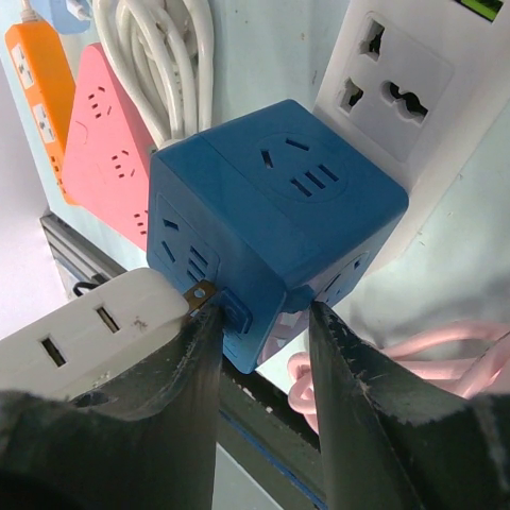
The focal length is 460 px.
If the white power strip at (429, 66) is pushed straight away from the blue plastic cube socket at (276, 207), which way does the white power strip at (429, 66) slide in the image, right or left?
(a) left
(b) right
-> (b)
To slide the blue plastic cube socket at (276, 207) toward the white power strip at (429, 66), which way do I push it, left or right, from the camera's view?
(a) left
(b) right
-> (b)
